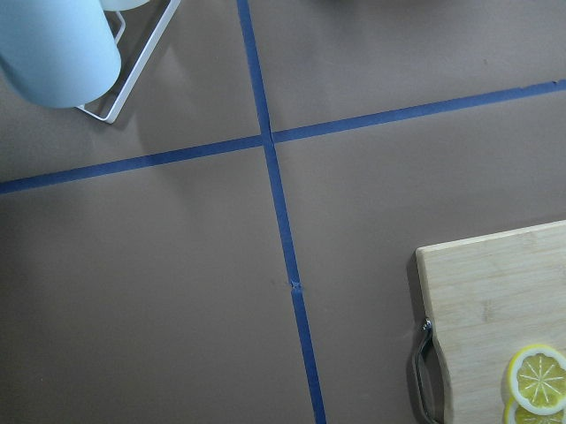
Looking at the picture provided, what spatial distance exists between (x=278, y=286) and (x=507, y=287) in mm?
200

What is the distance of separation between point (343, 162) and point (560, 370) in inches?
10.28

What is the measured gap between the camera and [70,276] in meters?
0.365

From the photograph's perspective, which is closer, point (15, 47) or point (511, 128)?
point (15, 47)

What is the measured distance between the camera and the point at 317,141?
1.207 ft

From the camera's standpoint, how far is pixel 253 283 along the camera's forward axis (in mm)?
369

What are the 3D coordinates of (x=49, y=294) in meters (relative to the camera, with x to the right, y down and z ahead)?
(-0.208, 0.071, 0.365)

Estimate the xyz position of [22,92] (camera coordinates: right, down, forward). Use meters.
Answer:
(-0.165, -0.077, 0.259)

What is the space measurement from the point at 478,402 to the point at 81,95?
0.397 meters

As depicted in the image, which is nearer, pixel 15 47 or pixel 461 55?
pixel 15 47

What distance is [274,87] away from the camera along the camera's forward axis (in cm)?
36.6

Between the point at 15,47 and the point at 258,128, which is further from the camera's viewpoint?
the point at 258,128

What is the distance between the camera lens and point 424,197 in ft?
1.216

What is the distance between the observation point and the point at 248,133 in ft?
1.202

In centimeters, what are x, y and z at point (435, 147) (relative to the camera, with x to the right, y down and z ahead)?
(13.7, -6.1, 37.0)

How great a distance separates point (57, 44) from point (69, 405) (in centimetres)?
30.5

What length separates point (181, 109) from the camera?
0.364 meters

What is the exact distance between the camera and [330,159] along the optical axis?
36.8cm

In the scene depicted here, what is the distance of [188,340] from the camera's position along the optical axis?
369mm

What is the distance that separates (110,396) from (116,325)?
64mm

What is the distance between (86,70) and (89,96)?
0.057 feet
